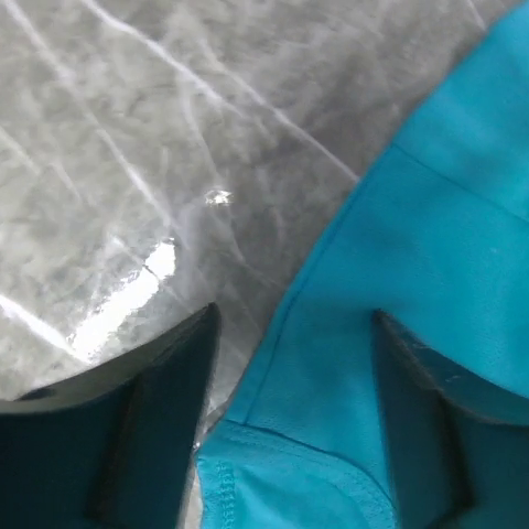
1. What is the fingertip distance to the teal hem seen at column 311, row 463? Roughly is fine.
around 62 mm
